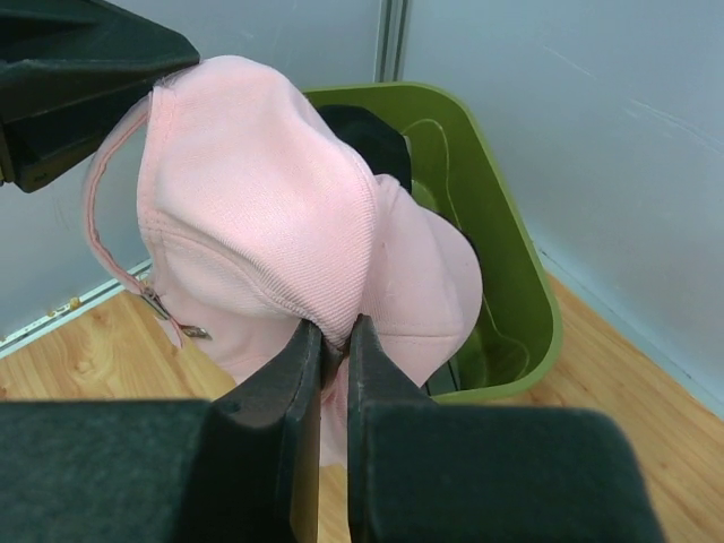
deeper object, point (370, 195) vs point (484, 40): point (484, 40)
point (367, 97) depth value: 52.8 cm
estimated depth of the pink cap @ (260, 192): 14.3 cm
